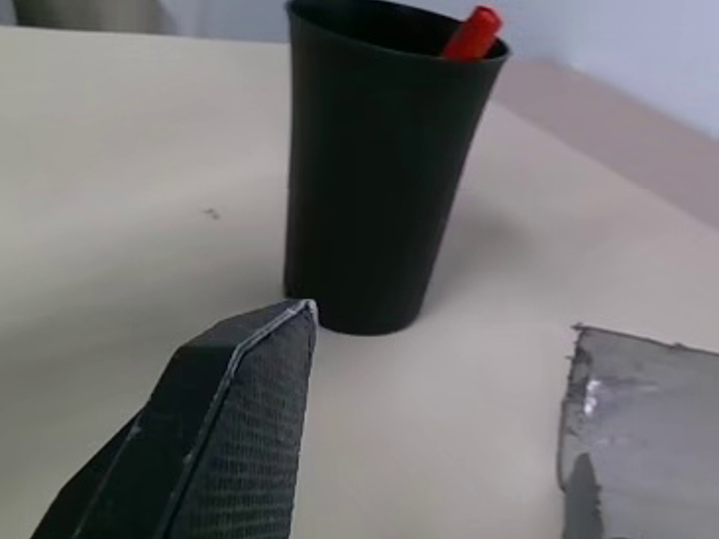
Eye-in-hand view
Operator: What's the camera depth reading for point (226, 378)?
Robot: The distance from the camera to point (226, 378) is 74 millimetres.
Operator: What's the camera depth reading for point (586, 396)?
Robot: The distance from the camera to point (586, 396) is 264 millimetres.
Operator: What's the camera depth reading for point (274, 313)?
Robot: The distance from the camera to point (274, 313) is 94 millimetres.
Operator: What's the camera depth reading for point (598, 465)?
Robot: The distance from the camera to point (598, 465) is 252 millimetres.
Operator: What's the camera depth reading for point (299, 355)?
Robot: The distance from the camera to point (299, 355) is 98 millimetres.
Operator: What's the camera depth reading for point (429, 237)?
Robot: The distance from the camera to point (429, 237) is 297 millimetres.
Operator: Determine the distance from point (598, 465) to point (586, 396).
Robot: As the crow flies, point (598, 465) to point (586, 396) is 25 millimetres.
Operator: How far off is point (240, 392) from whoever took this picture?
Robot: Measured from the camera, point (240, 392) is 75 millimetres away.
